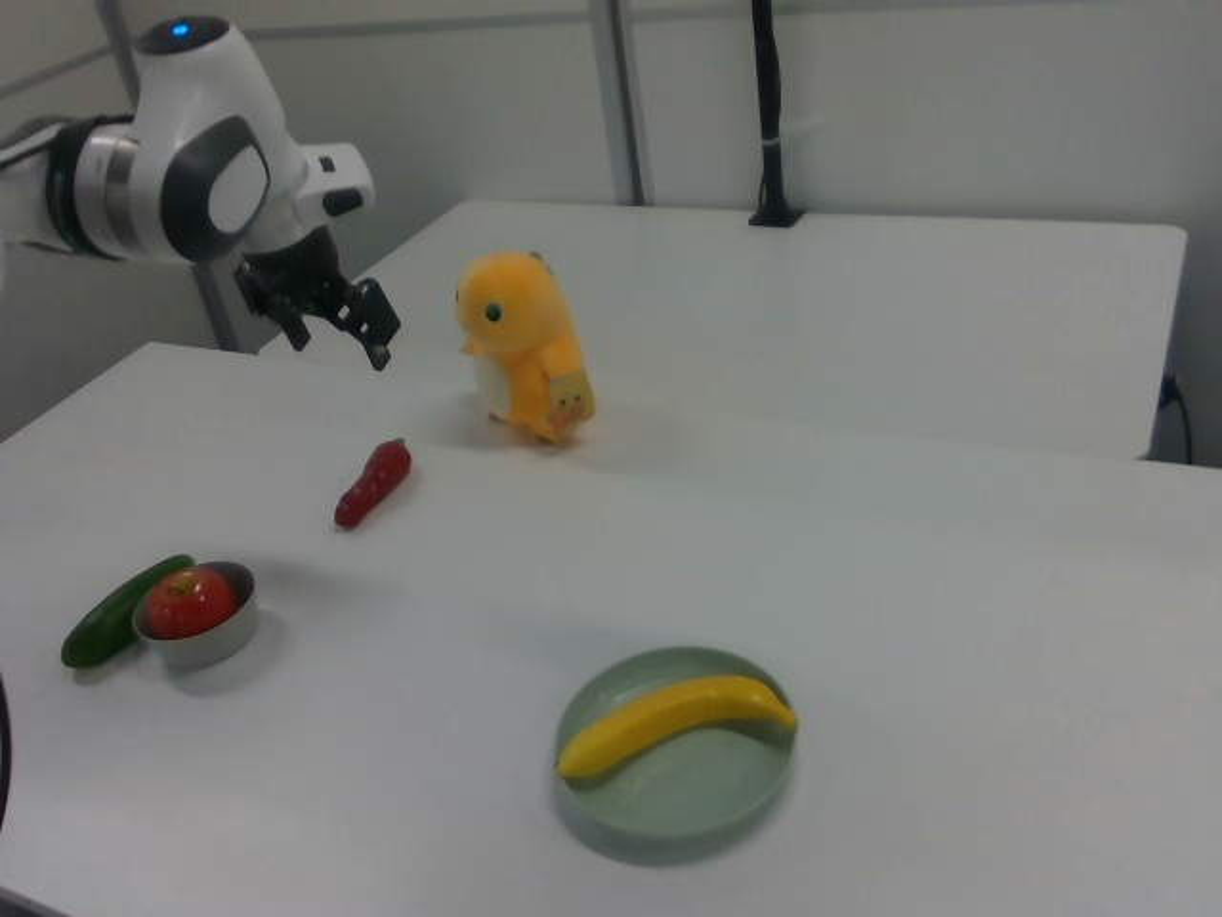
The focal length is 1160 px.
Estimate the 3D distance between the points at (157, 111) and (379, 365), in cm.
33.0
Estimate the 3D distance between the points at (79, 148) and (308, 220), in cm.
18.3
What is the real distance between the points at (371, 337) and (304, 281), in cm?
8.6
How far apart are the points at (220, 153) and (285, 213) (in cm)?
11.0
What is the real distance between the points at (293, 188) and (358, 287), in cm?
11.4
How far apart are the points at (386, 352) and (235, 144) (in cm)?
28.7
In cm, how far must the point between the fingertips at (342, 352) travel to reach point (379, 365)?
5.0
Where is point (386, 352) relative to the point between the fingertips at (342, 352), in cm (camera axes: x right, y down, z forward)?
4.8, 0.3, -2.8
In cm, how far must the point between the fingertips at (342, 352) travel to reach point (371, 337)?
7.2
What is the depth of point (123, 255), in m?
0.864
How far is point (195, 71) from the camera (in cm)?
83.0
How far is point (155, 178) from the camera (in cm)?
80.9
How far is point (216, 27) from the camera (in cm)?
85.2
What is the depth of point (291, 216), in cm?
94.6
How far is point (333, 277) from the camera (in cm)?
101.9
